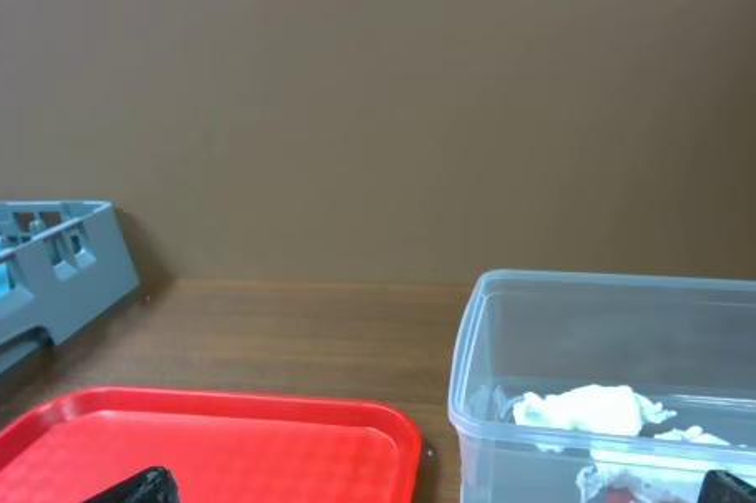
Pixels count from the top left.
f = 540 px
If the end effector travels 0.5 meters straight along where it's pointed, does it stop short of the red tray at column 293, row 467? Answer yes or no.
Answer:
no
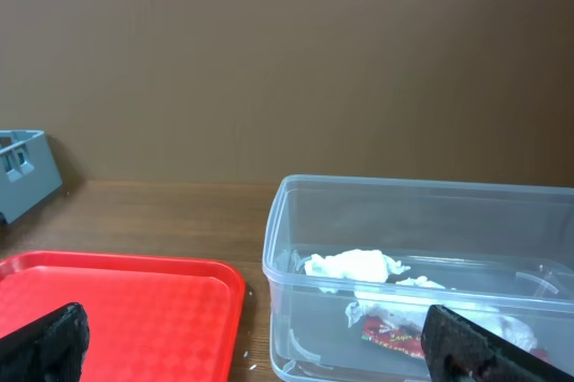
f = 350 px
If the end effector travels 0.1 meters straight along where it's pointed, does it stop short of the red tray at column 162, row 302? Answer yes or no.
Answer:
yes
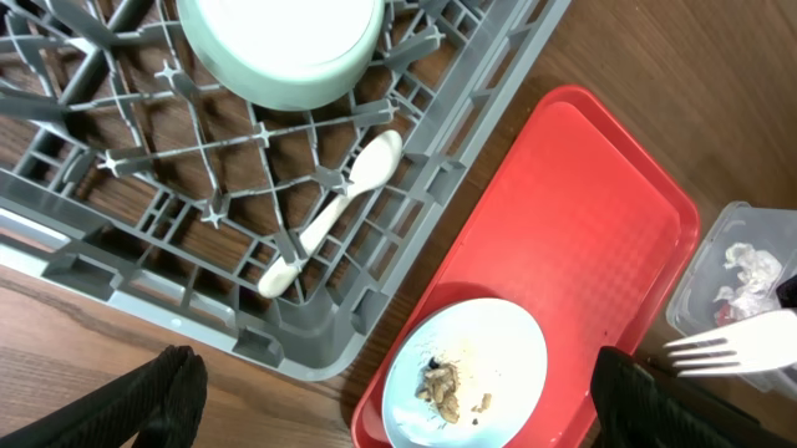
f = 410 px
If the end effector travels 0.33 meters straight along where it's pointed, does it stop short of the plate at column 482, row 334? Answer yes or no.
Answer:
no
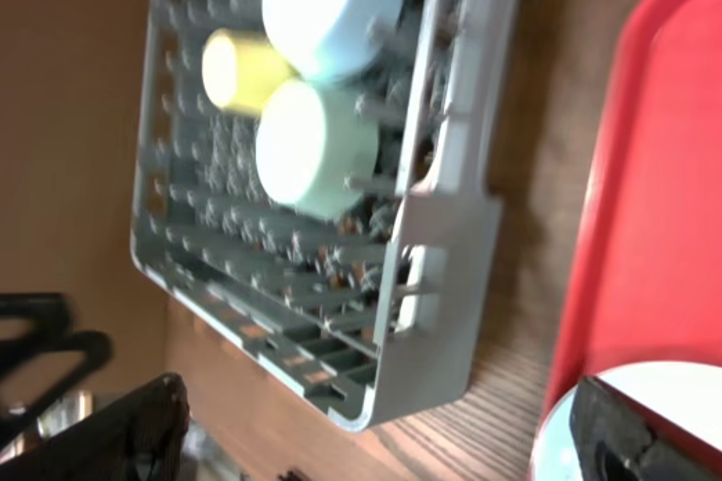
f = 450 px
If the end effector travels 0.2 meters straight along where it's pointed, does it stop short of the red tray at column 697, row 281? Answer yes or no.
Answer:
no
